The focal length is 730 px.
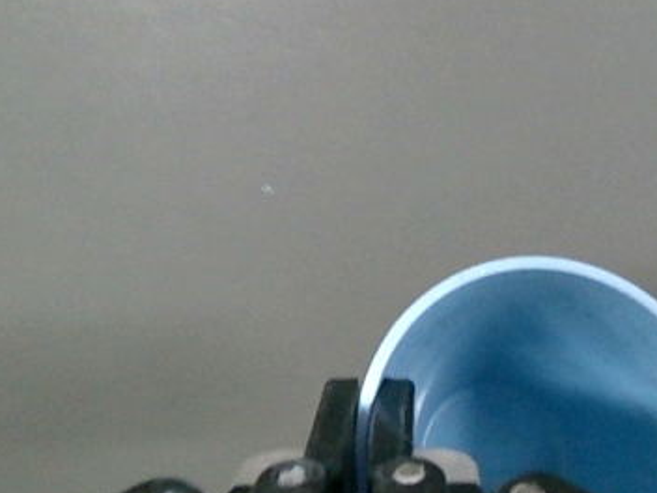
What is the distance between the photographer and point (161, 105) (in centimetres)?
55.0

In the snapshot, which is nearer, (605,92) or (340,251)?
(605,92)

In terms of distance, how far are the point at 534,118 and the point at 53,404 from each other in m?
0.436

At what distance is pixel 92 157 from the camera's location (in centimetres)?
56.6

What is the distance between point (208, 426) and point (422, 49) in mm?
336

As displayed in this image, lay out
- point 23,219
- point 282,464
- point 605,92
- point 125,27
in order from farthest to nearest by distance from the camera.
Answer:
point 23,219
point 125,27
point 605,92
point 282,464

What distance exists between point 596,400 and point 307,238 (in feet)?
1.222

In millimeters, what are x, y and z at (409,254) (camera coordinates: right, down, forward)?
(62, 6, 545)

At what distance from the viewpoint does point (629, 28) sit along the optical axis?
0.486 m

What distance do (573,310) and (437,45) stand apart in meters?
0.367

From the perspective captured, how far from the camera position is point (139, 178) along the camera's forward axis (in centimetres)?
56.4

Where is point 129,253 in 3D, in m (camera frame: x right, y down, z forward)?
(-0.150, 0.004, 0.577)

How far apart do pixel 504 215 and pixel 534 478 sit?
0.427 meters

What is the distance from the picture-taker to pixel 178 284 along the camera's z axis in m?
0.576

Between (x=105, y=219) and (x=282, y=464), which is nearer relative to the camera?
(x=282, y=464)

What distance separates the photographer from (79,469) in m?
0.621

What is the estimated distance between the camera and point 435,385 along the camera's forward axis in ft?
0.701

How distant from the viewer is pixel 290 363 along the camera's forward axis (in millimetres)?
576

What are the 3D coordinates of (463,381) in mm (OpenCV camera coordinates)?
(41, 41, 221)

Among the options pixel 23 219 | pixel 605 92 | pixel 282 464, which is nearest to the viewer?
pixel 282 464

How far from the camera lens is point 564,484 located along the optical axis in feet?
0.374

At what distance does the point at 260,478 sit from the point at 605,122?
1.475 ft

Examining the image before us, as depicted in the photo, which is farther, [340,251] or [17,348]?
[17,348]
